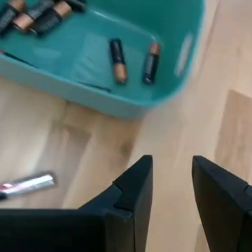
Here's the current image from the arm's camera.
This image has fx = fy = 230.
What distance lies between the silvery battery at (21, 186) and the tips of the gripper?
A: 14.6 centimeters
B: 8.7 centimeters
A
